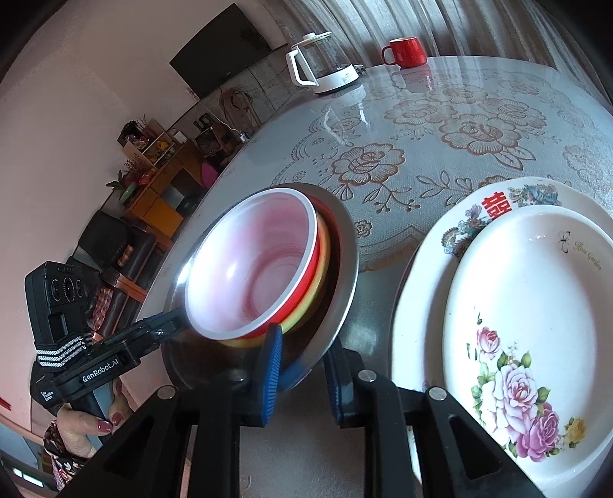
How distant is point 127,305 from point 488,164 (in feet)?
9.064

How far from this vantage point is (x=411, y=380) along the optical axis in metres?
0.086

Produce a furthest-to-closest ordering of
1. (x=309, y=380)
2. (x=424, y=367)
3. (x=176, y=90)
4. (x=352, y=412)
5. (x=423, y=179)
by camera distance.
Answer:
(x=176, y=90)
(x=423, y=179)
(x=309, y=380)
(x=424, y=367)
(x=352, y=412)

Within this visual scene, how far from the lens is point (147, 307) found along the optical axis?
0.331 m

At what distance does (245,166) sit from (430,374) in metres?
0.459

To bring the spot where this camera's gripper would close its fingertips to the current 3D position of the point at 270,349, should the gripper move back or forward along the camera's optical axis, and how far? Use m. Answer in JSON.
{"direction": "back", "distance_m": 0.037}

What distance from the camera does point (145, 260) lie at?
2100mm

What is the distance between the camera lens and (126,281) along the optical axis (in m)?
1.875

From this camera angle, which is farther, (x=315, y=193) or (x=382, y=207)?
(x=382, y=207)

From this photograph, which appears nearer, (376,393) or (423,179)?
(376,393)

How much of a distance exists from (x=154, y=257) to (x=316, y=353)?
110.32 inches

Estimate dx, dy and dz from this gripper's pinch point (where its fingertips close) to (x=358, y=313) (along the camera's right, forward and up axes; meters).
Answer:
(0.039, 0.031, 0.004)

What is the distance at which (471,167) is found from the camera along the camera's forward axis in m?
0.172

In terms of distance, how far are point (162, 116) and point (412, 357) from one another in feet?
10.944

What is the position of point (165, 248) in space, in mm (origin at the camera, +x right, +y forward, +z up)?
(-1562, 2381, 216)

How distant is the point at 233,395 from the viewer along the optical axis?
0.069 m

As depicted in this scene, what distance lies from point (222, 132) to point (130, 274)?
177.4cm

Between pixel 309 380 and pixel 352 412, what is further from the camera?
pixel 309 380

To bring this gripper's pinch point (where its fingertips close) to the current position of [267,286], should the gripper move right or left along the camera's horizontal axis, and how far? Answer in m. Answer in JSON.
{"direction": "left", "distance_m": 0.026}

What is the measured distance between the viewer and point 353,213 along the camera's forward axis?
21.5 centimetres

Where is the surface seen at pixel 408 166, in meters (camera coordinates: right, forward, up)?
(0.113, 0.214, 0.107)

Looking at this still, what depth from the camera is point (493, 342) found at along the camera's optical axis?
87 millimetres

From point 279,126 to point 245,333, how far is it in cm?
53.1

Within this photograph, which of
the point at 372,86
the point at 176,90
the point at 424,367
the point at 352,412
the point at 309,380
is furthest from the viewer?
the point at 176,90

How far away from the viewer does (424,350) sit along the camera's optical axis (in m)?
0.092

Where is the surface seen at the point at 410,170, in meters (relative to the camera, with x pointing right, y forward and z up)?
(0.112, 0.209, 0.100)

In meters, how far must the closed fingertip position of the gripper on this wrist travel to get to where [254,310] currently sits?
0.052
